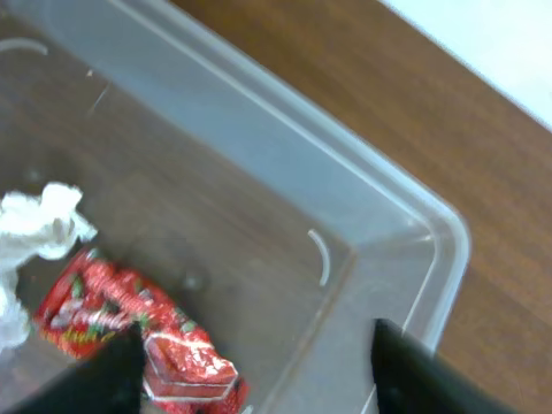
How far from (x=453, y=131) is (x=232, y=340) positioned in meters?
0.241

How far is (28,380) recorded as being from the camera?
213 mm

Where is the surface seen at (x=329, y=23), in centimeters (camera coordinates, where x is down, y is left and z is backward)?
(-15.0, -4.3, -30.7)

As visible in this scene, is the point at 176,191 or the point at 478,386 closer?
the point at 176,191

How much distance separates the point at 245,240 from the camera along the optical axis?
0.257 m

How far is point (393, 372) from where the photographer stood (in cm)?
8.1

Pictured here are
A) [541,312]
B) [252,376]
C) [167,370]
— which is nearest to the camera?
[167,370]

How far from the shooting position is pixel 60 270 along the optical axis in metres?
0.227

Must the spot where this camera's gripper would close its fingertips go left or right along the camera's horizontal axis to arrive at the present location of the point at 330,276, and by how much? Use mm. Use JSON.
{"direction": "right", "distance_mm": 43}

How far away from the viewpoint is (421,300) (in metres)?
0.177

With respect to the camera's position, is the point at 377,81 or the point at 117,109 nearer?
the point at 117,109

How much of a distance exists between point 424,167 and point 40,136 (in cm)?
28.1

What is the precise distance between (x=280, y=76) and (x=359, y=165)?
0.133m

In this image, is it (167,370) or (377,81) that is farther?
(377,81)

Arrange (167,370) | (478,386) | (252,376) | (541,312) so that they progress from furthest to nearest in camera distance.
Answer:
1. (541,312)
2. (478,386)
3. (252,376)
4. (167,370)

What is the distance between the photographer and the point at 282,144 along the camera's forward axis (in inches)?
8.24

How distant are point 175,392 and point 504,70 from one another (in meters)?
0.342

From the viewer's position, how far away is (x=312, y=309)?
25.8 centimetres

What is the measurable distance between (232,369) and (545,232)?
0.277m

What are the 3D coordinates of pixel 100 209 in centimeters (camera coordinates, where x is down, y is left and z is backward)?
(0.2, 11.5, -23.9)

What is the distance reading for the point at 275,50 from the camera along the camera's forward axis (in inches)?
11.47

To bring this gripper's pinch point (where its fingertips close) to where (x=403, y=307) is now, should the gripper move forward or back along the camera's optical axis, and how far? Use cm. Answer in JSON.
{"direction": "forward", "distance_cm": 8.5}

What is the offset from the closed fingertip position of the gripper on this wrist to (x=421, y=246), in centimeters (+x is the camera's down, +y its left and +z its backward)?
(-1.4, -7.8, -9.6)

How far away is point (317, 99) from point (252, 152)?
0.083m

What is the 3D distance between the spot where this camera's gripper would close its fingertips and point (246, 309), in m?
0.158

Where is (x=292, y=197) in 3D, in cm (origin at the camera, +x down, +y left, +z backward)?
(-0.7, -1.1, -26.6)

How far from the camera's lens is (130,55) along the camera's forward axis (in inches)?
8.68
